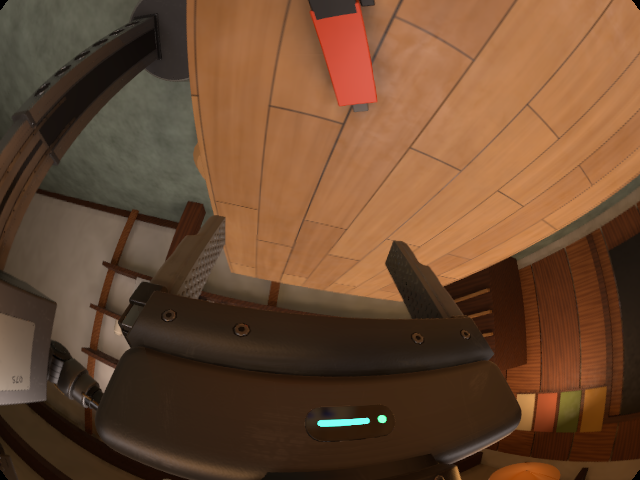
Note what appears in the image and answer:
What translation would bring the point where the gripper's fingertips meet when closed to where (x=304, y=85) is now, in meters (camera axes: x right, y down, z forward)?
(-0.015, -0.217, 0.130)

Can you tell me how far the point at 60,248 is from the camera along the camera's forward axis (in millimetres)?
1947

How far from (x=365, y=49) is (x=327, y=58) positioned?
43 mm

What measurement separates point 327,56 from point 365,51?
4.2cm

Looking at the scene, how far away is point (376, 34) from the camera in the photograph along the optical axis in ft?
0.664

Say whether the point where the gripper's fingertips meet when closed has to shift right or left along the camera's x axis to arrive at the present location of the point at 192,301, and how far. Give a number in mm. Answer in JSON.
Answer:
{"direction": "left", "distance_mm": 30}

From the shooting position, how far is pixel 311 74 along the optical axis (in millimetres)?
266

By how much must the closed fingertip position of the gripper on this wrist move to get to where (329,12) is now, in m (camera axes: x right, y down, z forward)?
(0.015, -0.222, 0.003)

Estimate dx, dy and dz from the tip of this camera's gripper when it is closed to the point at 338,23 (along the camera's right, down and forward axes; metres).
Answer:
(0.025, -0.216, 0.014)

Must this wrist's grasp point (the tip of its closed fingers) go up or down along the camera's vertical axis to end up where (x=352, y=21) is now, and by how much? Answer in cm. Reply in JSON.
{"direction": "up", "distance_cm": 21.7}

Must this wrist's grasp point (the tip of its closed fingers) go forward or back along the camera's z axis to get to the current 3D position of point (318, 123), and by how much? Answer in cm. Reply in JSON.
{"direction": "forward", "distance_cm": 19.0}

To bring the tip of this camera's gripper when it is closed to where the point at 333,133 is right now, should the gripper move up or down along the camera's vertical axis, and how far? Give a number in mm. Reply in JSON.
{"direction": "up", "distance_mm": 174}

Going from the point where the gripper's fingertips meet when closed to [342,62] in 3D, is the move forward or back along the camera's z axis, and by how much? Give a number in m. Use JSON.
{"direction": "forward", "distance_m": 0.057}

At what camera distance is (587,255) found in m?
1.429

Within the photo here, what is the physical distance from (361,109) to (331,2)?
16.3 cm

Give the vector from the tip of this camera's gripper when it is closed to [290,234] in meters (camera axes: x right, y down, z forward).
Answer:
(-0.081, -0.017, 0.545)

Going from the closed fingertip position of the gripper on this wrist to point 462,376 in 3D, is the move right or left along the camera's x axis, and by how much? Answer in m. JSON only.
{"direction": "right", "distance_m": 0.046}

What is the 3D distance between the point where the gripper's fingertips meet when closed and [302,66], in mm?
253

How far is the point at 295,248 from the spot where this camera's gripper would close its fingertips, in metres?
0.638

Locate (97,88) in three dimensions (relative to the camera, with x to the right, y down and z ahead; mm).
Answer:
(-716, -488, 404)
